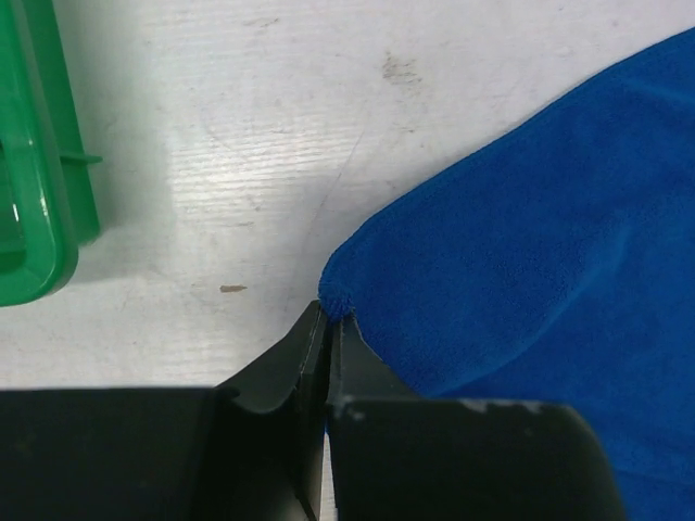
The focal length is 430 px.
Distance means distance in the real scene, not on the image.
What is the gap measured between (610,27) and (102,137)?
0.25 meters

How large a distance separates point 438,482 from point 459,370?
0.19 metres

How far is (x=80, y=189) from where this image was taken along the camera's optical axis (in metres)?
0.18

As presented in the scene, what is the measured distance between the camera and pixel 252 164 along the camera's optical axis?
201mm

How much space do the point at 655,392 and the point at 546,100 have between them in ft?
0.54

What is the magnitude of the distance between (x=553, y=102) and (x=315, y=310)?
0.16m

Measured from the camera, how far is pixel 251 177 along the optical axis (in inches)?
7.95

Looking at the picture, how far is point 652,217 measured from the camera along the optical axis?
0.21 metres

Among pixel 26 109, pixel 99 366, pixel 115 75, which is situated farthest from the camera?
pixel 99 366

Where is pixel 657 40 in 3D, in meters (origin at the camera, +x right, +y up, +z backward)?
(0.154, 0.111, -0.209)

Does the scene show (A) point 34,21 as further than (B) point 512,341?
No

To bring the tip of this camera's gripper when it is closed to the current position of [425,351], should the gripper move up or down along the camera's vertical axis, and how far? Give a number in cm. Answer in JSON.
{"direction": "down", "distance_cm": 2.4}

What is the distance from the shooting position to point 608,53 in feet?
0.68

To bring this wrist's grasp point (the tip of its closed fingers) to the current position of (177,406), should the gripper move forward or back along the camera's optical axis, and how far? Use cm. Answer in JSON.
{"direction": "back", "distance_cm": 11.7}

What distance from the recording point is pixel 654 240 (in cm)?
21.2

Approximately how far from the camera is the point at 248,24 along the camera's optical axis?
19.1 cm

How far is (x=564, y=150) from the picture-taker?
0.682 ft

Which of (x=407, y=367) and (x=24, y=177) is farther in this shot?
(x=407, y=367)

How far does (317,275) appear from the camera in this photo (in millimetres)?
212

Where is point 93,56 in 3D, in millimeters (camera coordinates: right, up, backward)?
(-112, 93, -188)

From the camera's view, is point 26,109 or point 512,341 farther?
point 512,341

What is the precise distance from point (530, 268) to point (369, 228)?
0.08m

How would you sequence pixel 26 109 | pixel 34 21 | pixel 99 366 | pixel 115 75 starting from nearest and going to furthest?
pixel 26 109 < pixel 34 21 < pixel 115 75 < pixel 99 366

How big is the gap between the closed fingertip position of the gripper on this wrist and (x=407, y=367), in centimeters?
7.5

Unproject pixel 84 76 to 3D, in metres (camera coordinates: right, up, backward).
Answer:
(-0.117, 0.084, -0.189)

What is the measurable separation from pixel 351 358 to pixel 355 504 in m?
0.07

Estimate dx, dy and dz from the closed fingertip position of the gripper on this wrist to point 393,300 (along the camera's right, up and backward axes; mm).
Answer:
(28, 1, -53)
